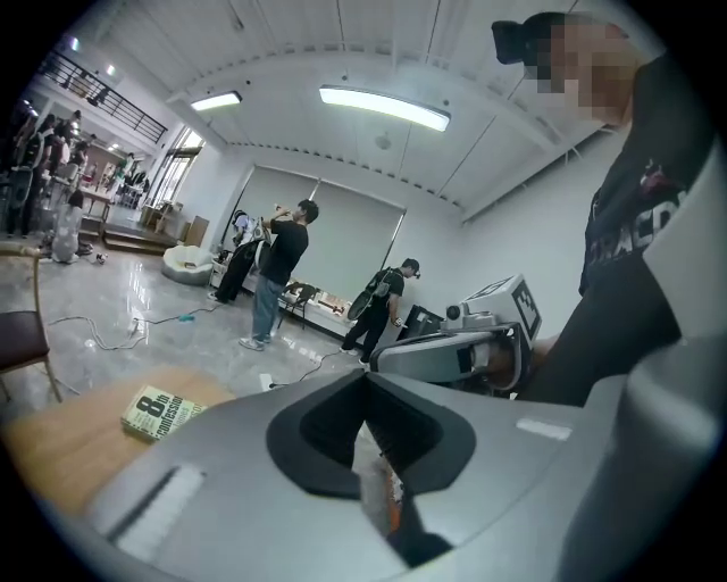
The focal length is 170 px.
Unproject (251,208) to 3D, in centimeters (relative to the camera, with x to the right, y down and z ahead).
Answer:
(-228.2, -163.5, 296.4)

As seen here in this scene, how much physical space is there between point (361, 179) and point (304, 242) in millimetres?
2041

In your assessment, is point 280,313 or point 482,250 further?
point 280,313

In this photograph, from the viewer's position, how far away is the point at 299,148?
261.6 cm

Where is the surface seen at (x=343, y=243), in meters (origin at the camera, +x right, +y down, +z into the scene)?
(-0.338, -0.777, 2.920)

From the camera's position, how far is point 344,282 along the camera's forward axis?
115.78 inches

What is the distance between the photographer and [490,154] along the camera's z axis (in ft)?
4.459

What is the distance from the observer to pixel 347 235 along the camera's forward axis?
2913 mm

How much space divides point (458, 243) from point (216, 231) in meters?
4.730

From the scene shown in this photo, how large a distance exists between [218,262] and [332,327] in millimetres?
2266

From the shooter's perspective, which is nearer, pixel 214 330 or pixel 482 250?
pixel 214 330

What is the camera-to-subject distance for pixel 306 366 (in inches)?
66.36

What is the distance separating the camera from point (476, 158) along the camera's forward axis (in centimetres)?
153.2

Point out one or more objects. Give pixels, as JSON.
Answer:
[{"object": "green book", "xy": [163, 410]}]

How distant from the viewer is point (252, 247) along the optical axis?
2.076m

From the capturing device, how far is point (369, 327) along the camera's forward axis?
2393mm

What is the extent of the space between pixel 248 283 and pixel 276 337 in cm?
149.1

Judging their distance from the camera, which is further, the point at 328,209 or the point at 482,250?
the point at 328,209
